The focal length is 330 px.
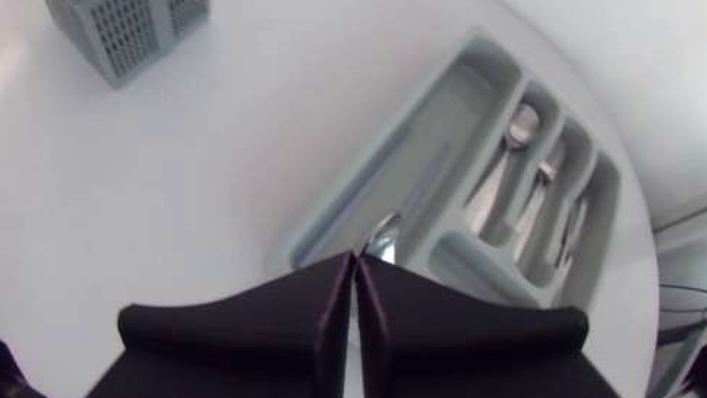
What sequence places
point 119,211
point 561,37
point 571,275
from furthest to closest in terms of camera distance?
point 561,37 → point 571,275 → point 119,211

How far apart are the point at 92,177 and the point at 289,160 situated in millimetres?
188

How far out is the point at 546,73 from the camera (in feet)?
1.487

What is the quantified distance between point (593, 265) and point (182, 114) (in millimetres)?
454

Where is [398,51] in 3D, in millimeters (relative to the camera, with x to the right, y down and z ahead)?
(55, -177, 371)

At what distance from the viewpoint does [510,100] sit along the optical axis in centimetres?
31.5

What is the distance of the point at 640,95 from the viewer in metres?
0.463

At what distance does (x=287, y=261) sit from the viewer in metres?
0.229

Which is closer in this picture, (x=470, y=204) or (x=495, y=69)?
(x=470, y=204)

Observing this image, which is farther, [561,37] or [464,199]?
[561,37]

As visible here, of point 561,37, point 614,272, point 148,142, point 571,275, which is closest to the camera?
point 148,142

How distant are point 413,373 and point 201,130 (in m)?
0.289

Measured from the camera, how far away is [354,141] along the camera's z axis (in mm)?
313

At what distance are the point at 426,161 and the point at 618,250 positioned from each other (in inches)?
13.34

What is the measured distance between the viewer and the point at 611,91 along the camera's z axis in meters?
0.505

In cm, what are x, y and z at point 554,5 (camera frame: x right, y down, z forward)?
(36.9, -34.7, 45.1)

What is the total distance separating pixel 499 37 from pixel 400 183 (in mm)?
337

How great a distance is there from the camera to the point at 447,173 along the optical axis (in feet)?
1.058

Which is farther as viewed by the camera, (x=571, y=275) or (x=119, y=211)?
(x=571, y=275)

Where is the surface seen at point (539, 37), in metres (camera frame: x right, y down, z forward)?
(0.347, -0.294, 0.495)

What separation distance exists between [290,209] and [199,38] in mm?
218

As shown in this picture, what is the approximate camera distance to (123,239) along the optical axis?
8.93 inches

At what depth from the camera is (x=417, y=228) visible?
0.279 metres
